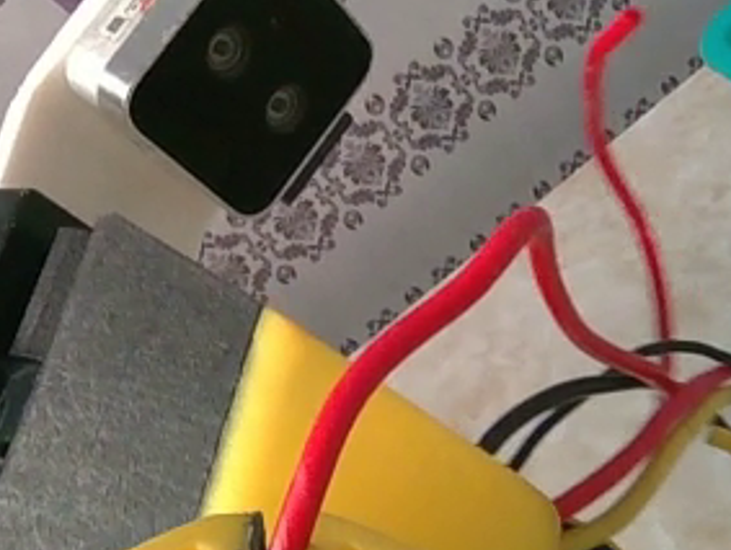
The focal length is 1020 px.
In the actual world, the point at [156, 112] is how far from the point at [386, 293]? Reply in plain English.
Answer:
About 57.1 centimeters.
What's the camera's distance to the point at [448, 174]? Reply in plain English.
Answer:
Around 71.6 centimeters.
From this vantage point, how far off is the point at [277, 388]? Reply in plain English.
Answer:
The depth is 11.2 centimeters.
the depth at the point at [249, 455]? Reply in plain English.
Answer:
It's roughly 11.0 centimeters from the lens.
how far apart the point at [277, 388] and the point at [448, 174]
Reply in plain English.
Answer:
Approximately 61.4 centimeters.
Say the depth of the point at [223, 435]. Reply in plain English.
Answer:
11.1 centimeters or so.
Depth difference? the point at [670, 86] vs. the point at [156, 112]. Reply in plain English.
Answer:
About 58.0 centimeters further away.
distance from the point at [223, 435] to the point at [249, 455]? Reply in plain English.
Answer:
My estimate is 0.4 centimeters.
